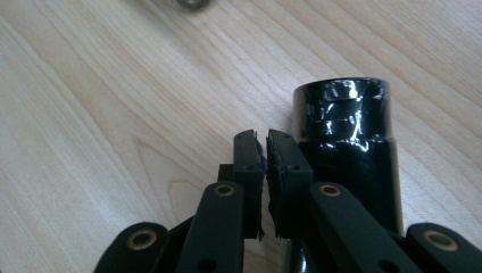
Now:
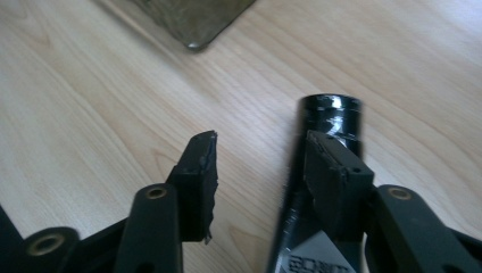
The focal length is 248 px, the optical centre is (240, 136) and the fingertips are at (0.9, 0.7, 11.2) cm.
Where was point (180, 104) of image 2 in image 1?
[170, 79]
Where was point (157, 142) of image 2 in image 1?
[140, 129]
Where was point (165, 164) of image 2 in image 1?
[149, 157]
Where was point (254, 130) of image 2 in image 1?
[264, 118]
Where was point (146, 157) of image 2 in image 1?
[126, 147]
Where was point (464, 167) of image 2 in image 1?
out of view
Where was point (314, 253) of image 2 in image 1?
out of view
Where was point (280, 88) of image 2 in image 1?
[301, 63]
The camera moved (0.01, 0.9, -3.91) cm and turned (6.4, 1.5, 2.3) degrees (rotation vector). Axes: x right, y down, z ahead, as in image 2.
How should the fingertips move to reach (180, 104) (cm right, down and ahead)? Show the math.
Match in image 1: (170, 79)
Lens distortion: small
Corrected for the turn = (170, 79) rotated by (-6.4, -1.5, -2.3) degrees = (163, 110)
Disparity in x = 163 − 180 = -17 px
Pixels from centre = 163 − 240 = -77 px
Depth = (focal length × move right − pixels from centre × move ahead) ÷ disparity = (248 × 0.01 − (-77) × (-3.91)) ÷ (-17) = (2.48 − 301.07) ÷ (-17) = -298.59 ÷ (-17) = 17.6 cm
Right of the camera = (x − centre x) × depth ÷ focal length = (180 − 240) × 17.6 ÷ 248 = -4.3 cm
Down from the camera = (y − centre y) × depth ÷ focal length = (104 − 136) × 17.6 ÷ 248 = -2.3 cm
From the fingertips = (right, down, depth) − fingertips = (-4.3, -2.3, 17.6) − (0.9, 0.7, 11.2) = (-5.2, -3.0, 6.4) cm
Would closing now pinch that exact spot? no
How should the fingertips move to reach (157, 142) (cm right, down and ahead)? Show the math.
Match in image 1: (140, 129)
Lens distortion: small
Corrected for the turn = (140, 129) rotated by (-6.4, -1.5, -2.3) degrees = (132, 161)
Disparity in x = 132 − 157 = -25 px
Pixels from centre = 132 − 240 = -108 px
Depth = (focal length × move right − pixels from centre × move ahead) ÷ disparity = (248 × 0.01 − (-108) × (-3.91)) ÷ (-25) = (2.48 − 422.28) ÷ (-25) = -419.8 ÷ (-25) = 16.8 cm
Right of the camera = (x − centre x) × depth ÷ focal length = (157 − 240) × 16.8 ÷ 248 = -5.6 cm
Down from the camera = (y − centre y) × depth ÷ focal length = (142 − 136) × 16.8 ÷ 248 = 0.4 cm
From the fingertips = (right, down, depth) − fingertips = (-5.6, 0.4, 16.8) − (0.9, 0.7, 11.2) = (-6.5, -0.3, 5.6) cm
Would closing now pinch that exact spot? no
